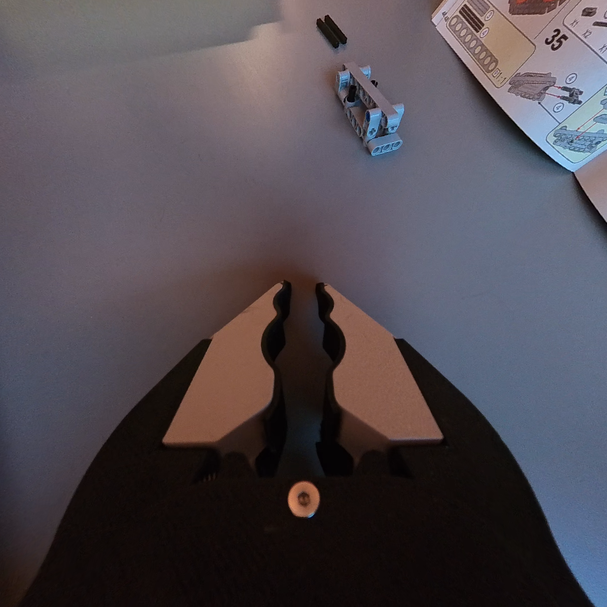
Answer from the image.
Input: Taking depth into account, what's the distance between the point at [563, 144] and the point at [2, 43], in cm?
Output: roughly 40.0 cm
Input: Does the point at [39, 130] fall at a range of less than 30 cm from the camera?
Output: Yes.
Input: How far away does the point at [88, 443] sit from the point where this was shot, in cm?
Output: Approximately 12.7 cm.
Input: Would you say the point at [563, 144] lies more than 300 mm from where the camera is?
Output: No.
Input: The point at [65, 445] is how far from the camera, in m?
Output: 0.126 m.
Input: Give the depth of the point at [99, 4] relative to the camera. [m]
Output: About 0.225 m from the camera.
